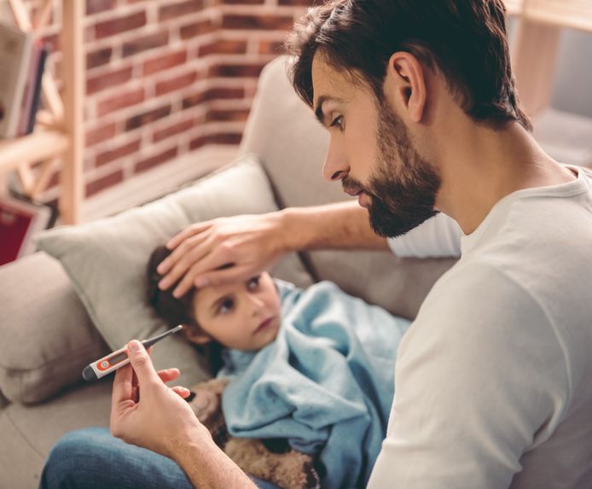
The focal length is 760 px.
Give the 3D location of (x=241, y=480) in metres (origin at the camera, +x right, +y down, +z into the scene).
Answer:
(-0.07, 0.32, 1.03)

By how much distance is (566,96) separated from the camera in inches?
115

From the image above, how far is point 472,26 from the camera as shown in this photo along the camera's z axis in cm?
100

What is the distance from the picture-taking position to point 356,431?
1305 mm

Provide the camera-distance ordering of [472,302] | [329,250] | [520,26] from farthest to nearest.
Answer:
[520,26]
[329,250]
[472,302]

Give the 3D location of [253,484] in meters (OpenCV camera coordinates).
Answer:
(-0.06, 0.33, 1.04)

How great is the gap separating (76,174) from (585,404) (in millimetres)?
1759

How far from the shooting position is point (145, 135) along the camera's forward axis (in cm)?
304

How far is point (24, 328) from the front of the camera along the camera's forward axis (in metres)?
1.40

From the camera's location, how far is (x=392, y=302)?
1612mm

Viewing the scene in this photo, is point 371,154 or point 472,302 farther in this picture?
point 371,154

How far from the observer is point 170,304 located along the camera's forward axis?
1.45 metres

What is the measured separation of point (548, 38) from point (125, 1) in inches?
58.0

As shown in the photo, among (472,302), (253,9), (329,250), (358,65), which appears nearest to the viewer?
(472,302)

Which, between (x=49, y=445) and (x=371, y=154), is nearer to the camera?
(x=371, y=154)

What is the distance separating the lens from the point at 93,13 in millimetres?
2596

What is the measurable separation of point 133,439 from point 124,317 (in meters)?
0.39

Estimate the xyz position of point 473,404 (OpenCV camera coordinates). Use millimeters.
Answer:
(194, 176, 832)

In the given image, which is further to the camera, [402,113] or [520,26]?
[520,26]

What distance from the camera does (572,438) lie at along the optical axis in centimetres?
92

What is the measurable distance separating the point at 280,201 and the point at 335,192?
0.16 metres

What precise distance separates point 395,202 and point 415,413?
12.5 inches

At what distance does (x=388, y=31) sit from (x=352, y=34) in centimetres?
5
